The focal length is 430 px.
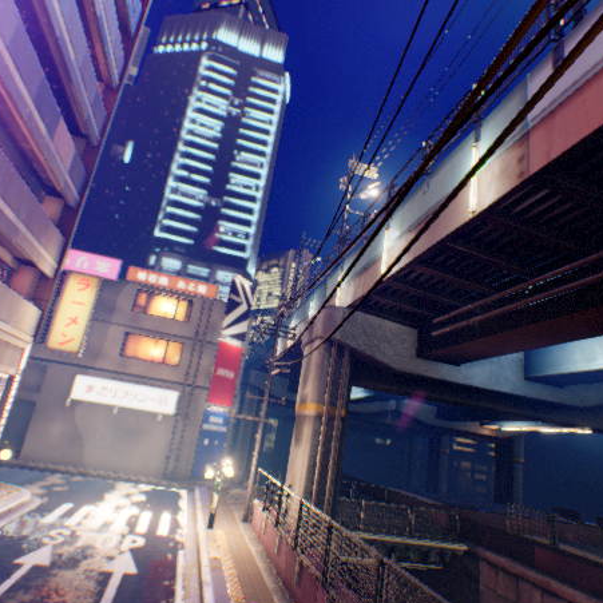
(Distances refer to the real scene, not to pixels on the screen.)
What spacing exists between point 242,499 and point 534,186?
19441 millimetres

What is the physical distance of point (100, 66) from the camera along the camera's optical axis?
63.7ft

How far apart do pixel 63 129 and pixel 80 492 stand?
1524 centimetres

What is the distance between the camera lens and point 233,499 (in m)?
21.9

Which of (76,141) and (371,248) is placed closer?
(371,248)

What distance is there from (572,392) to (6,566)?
22.4m

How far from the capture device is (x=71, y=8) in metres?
14.2

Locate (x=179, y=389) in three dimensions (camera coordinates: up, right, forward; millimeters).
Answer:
(-5696, -7843, 27342)

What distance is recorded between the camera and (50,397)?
25409 millimetres

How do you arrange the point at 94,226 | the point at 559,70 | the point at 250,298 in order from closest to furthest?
the point at 559,70, the point at 250,298, the point at 94,226

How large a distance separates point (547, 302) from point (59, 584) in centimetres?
1397

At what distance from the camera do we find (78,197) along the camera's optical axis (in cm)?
1836

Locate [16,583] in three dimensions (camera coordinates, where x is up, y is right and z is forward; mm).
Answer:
(-6049, -6107, 9004)

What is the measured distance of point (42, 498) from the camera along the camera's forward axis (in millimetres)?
16812

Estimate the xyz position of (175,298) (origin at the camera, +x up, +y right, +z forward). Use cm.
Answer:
(16, -865, 2934)

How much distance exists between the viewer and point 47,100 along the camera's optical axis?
13.9m

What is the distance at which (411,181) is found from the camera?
250cm

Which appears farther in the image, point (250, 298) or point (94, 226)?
point (94, 226)

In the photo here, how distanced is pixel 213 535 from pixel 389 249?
38.2ft

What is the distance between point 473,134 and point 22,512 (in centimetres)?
1824

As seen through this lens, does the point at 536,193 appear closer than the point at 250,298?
Yes

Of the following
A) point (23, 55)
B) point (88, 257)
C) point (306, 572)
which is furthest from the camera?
point (88, 257)

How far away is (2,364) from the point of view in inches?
592
